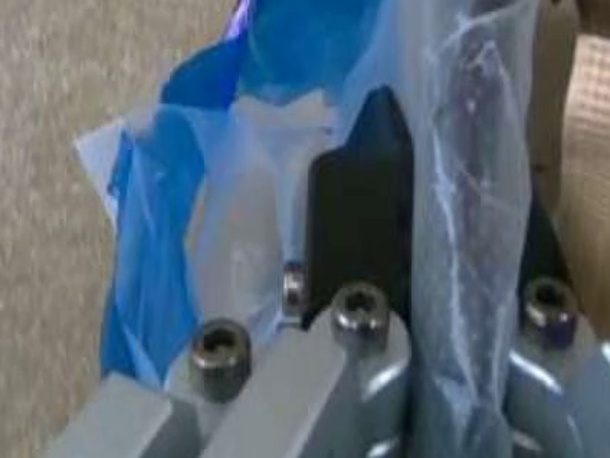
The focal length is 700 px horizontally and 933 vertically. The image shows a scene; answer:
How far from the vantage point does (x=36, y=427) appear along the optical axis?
0.363 m

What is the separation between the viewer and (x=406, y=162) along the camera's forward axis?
0.392ft

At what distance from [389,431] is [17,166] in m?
0.335

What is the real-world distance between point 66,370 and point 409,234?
0.299m

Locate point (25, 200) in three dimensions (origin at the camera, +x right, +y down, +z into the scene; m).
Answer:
(-0.151, -0.012, 0.386)

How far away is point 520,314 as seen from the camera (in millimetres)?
107

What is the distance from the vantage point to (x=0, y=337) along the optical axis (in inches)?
14.52

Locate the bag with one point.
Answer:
(471, 95)

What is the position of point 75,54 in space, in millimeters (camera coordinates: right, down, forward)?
(-134, -77, 412)

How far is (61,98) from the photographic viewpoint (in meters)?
0.403

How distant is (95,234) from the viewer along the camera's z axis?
1.287 feet

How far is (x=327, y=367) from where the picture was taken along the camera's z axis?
9.1 cm

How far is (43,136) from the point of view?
1.299 ft
